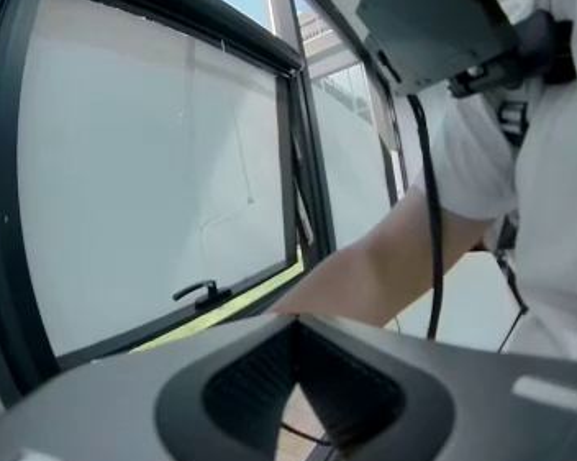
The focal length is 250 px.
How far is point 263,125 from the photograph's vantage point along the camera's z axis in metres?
0.745

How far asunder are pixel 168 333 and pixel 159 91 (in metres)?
0.567

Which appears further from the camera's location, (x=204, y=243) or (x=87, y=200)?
(x=204, y=243)

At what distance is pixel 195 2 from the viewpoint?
42.9 centimetres

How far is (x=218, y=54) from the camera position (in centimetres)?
59.7

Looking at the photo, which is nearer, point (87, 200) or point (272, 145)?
point (87, 200)

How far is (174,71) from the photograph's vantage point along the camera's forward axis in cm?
50.3

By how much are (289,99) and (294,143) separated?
16.2 cm

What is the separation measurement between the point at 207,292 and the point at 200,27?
27.35 inches

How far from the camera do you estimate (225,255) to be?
0.652 metres

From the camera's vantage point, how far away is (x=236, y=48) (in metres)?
0.601

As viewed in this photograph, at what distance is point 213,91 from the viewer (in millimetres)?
597

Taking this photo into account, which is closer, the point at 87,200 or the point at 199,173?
the point at 87,200

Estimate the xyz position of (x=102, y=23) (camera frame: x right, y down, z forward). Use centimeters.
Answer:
(-40.9, -43.7, 34.2)

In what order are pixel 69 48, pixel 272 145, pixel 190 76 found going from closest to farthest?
pixel 69 48 → pixel 190 76 → pixel 272 145

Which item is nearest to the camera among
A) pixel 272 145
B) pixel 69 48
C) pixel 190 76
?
pixel 69 48

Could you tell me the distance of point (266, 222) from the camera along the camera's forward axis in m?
0.765

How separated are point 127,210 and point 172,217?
0.107 meters

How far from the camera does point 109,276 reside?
0.436 m

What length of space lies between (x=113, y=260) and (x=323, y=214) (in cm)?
61.1

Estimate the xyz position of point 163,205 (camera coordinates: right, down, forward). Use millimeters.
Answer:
(-283, -50, 520)

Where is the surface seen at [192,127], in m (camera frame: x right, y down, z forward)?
(-0.242, -0.256, 0.560)

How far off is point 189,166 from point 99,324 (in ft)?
1.324
